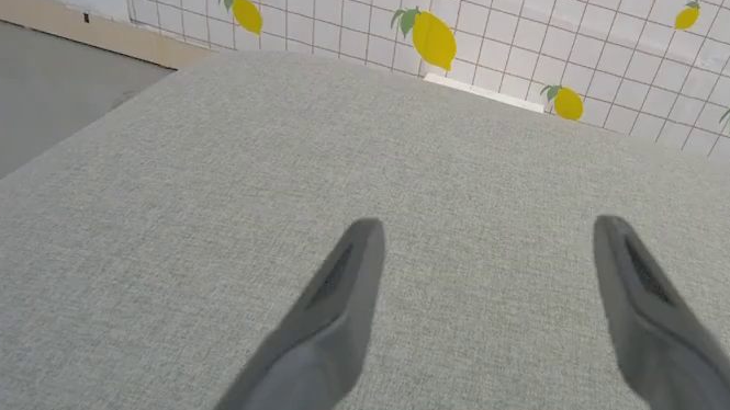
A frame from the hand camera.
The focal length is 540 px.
- Does the spot at pixel <664, 192> appear closer to the camera than the spot at pixel <152, 232> in this picture? Yes or no?
= no
- Does the spot at pixel <504, 227> appear closer to the camera than the spot at pixel <303, 116> in this picture? Yes or no?
= yes
- Does the spot at pixel <115, 40> appear closer to the camera than the spot at pixel <148, 217> in this picture? Yes or no?
= no
- What's the range from the camera to the spot at pixel <718, 120>? [metres] Leave out the unit.
= 0.756
- The spot at pixel <504, 227> from the spot at pixel <303, 116>, distance? [metres] Leave out the unit.
= 0.149
- Between the spot at pixel <115, 40> and the spot at pixel <148, 217>, what's the distance? [metres] Leave out the unit.
= 0.885
- From the spot at pixel <152, 232>, how far is the spot at pixel <718, 120>? [metres] Leave out the unit.
= 0.818
